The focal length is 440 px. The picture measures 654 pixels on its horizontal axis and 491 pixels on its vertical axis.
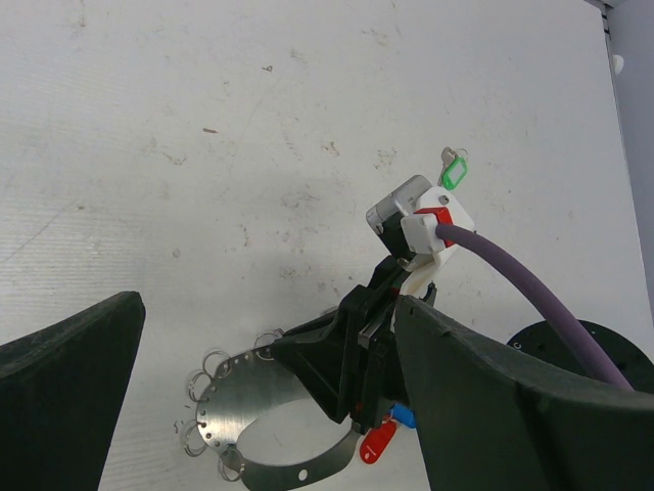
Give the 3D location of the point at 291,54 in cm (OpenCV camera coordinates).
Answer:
(-3.5, -18.6, 43.1)

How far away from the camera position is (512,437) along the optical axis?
75 mm

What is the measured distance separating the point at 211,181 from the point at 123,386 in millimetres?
258

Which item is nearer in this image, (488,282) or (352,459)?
(352,459)

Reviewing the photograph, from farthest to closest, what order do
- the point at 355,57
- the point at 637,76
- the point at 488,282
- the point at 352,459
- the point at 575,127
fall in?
the point at 637,76
the point at 575,127
the point at 488,282
the point at 355,57
the point at 352,459

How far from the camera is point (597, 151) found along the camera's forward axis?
0.728 m

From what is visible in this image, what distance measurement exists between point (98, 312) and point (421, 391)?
3.54 inches

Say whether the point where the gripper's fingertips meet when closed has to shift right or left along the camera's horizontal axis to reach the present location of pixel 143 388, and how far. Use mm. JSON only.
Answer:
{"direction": "left", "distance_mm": 113}

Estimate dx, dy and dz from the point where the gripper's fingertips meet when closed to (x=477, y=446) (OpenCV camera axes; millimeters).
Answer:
(49, 20, -60)

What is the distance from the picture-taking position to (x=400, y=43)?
1.709ft

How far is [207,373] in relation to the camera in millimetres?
334

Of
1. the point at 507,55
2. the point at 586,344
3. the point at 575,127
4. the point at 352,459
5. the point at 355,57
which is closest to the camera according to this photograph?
the point at 586,344

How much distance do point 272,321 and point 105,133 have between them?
20.0 centimetres

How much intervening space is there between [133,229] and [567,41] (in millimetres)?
737

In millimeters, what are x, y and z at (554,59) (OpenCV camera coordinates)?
(341, -280, 704)

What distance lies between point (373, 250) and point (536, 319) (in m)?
0.265

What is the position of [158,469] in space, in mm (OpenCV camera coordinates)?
(-121, 161, 303)

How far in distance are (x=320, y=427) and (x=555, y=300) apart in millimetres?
266

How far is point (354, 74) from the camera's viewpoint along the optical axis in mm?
472

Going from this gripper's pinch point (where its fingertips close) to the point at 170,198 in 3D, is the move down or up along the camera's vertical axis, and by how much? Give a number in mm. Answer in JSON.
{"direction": "up", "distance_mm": 56}

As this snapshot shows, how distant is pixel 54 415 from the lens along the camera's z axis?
87mm

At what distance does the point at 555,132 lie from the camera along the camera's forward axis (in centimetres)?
67.2

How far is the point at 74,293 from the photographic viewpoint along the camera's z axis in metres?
0.291

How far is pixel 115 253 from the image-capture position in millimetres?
311

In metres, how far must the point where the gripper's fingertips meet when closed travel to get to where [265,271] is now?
0.232

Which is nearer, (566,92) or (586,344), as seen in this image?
(586,344)

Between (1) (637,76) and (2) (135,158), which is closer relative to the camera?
(2) (135,158)
